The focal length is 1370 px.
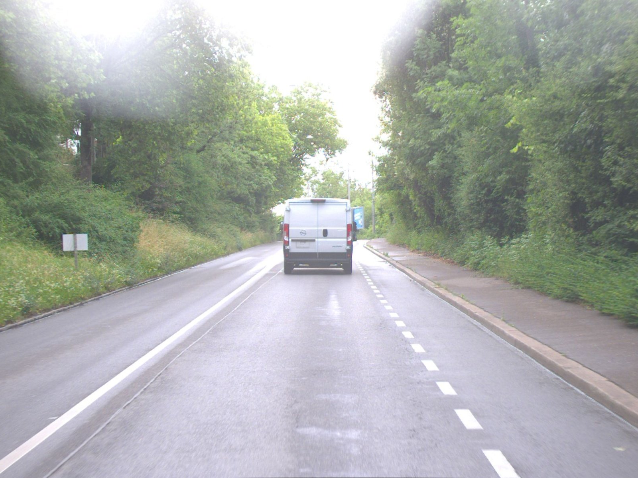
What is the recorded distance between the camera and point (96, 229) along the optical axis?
36730 mm

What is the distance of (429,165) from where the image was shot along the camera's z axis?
159 feet

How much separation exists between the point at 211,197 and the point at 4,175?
35082 millimetres

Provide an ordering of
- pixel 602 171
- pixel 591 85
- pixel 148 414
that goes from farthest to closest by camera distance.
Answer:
pixel 602 171 > pixel 591 85 > pixel 148 414

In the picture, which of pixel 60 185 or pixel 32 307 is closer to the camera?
pixel 32 307

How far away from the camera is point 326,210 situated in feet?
128

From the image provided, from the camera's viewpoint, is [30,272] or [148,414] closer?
[148,414]

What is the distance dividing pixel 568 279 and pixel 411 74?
26804mm

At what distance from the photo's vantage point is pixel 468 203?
48.4 metres

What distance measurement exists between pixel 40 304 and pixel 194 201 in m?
46.2

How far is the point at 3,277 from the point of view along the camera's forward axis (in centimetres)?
2559

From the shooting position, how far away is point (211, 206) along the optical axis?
245 ft

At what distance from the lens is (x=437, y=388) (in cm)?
1260

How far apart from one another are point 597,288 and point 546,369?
6990mm

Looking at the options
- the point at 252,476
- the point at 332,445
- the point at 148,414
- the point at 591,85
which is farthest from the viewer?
the point at 591,85

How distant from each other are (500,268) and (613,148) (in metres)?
11.6

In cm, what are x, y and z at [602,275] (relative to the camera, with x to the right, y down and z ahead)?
(449, 58, 2159)

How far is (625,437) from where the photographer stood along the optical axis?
9.81 meters

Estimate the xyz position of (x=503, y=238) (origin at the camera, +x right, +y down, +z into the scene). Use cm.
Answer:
(480, -3, 3541)

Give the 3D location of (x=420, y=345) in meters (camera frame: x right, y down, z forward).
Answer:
(1.26, 1.32, 17.07)

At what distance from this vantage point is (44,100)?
3957 cm

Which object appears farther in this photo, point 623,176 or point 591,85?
point 623,176

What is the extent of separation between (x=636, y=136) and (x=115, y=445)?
40.5ft
